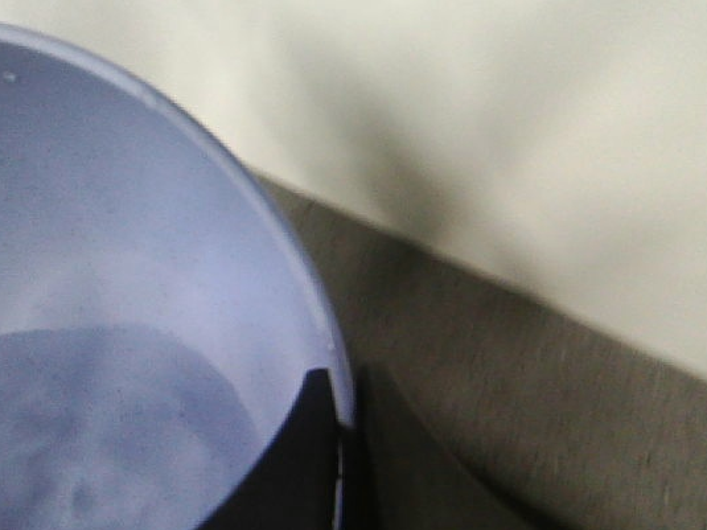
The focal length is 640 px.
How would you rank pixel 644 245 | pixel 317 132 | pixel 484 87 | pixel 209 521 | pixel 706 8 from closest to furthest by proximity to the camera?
1. pixel 209 521
2. pixel 706 8
3. pixel 484 87
4. pixel 644 245
5. pixel 317 132

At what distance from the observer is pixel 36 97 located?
0.122 m

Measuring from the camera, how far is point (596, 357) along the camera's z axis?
1.193 feet

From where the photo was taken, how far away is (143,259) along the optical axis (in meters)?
0.146

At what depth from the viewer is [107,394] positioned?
15.2cm

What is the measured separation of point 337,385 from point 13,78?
81 mm

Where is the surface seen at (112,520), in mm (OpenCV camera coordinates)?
(-54, 57, 149)

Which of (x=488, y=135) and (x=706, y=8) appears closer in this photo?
(x=706, y=8)

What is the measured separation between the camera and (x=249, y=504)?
0.242 ft

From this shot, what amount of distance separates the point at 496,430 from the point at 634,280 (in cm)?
10.8

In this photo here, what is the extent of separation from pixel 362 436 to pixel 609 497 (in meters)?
0.271

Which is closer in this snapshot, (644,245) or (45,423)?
(45,423)

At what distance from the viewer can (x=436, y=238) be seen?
414 millimetres

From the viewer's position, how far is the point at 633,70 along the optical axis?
0.258 meters

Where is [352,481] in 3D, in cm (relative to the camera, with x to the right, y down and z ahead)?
(0.0, 3.4, 10.3)

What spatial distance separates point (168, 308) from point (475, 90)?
0.210m

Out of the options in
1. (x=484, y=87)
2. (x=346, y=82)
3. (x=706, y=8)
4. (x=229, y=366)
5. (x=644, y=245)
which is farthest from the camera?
(x=346, y=82)

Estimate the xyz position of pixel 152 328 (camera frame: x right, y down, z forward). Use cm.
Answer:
(-4.7, 1.5, 15.1)

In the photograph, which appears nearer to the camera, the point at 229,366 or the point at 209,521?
the point at 209,521

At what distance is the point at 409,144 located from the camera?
14.23 inches

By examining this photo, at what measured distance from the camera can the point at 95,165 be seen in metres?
0.135

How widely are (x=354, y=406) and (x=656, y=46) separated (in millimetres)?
213

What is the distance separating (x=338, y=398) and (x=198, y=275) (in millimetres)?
57
